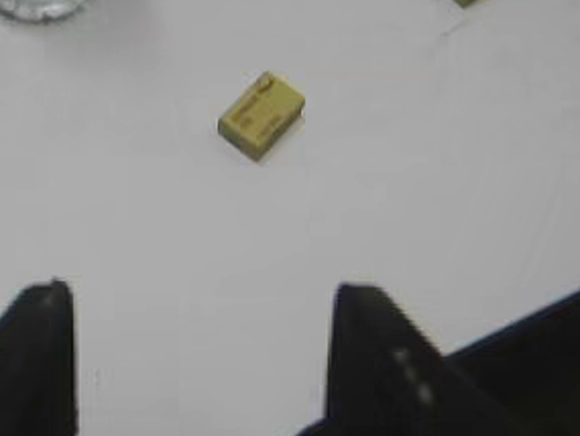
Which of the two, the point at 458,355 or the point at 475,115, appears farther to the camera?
the point at 475,115

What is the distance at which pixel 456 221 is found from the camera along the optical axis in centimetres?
40.9

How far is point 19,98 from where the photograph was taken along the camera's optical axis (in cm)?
40.1

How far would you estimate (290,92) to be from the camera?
1.348 ft

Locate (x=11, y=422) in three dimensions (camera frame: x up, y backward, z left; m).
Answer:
(-0.017, -0.087, 0.024)

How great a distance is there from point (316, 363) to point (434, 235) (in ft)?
0.239

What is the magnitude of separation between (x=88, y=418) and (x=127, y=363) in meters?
0.023

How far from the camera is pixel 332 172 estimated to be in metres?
0.410

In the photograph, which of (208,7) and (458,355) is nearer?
(458,355)

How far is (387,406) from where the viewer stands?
9.6cm

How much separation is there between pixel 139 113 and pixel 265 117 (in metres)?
0.052

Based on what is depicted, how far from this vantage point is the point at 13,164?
0.388 meters

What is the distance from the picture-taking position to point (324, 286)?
386 millimetres

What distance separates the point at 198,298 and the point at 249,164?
62 millimetres

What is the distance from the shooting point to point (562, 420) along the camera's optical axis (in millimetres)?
1167

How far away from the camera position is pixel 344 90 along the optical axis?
0.429 metres

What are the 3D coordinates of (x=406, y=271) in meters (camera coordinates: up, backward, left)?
(-0.020, -0.395, -0.044)

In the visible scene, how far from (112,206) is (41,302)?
280 mm

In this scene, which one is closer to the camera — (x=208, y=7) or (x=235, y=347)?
(x=235, y=347)

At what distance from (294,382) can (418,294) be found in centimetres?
6.0

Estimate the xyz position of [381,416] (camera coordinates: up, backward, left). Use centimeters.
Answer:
(-1.8, -9.8, -0.8)
